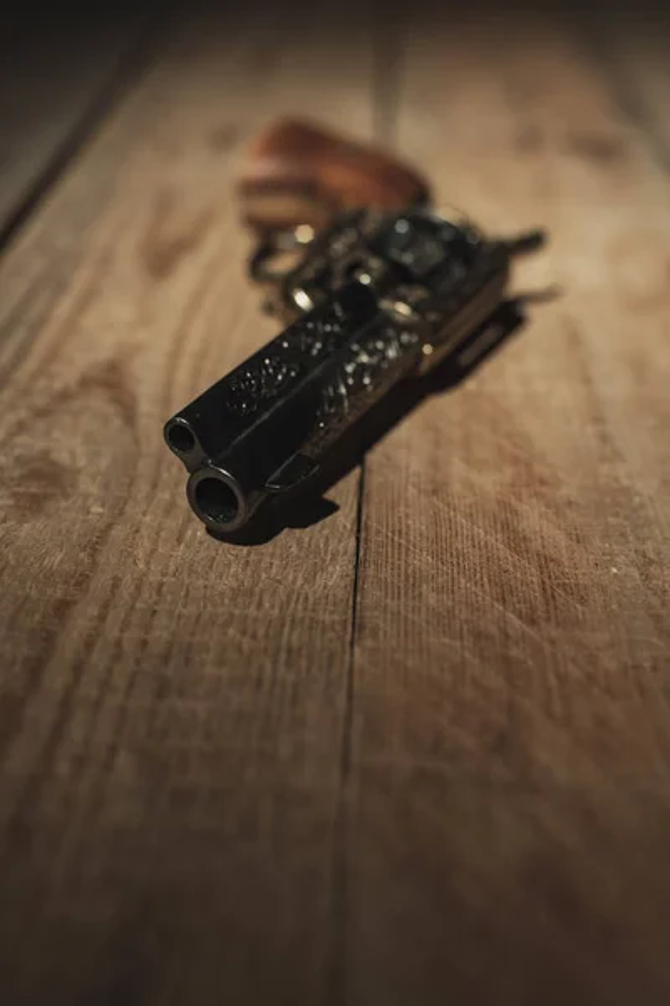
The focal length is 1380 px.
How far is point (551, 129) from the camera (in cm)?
70.5
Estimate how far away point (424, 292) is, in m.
0.47
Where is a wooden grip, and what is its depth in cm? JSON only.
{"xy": [319, 178], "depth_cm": 57.5}
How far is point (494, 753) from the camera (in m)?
0.37
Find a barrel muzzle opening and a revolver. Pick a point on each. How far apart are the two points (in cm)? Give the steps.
Barrel muzzle opening: at (218, 500), depth ~ 41.3 cm
Revolver: at (335, 346), depth ~ 44.5 cm
Difference across the image ~ 6.1 cm
Depth difference = 44.5 - 41.3 = 3.2 cm
Straight-line distance = sqrt(difference across the image**2 + depth difference**2) = sqrt(6.1**2 + 3.2**2) = 6.9 cm
